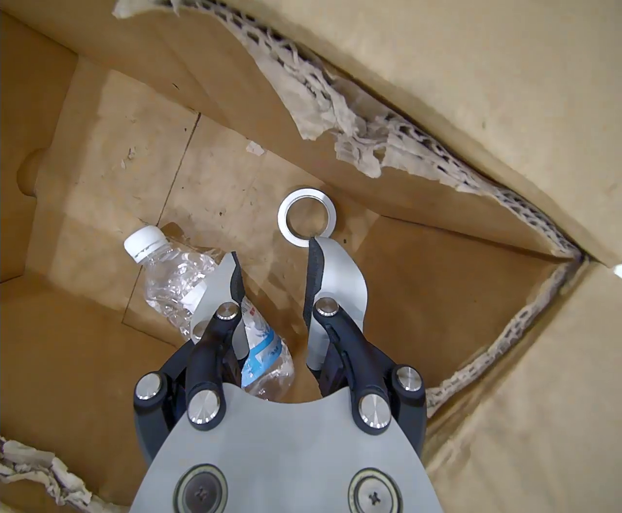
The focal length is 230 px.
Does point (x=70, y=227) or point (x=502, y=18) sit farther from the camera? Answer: Point (x=70, y=227)
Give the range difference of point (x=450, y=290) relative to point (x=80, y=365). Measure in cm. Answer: -7.6 centimetres
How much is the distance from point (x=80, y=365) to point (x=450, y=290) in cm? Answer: 26.4 centimetres
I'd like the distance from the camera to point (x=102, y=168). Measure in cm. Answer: 20.2 centimetres
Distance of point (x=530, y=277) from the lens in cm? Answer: 7.3 centimetres
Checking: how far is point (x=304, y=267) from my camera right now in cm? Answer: 22.7 centimetres
